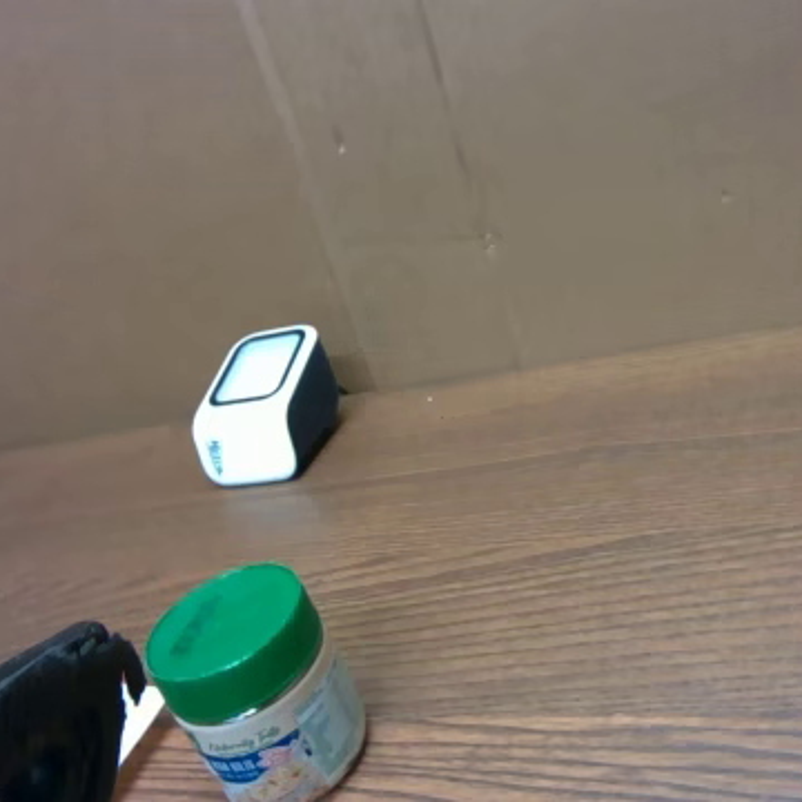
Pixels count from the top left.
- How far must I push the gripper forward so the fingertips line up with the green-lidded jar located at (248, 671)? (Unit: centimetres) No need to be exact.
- 13 centimetres
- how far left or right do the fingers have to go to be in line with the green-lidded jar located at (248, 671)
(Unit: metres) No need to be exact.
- Left: 0.09 metres
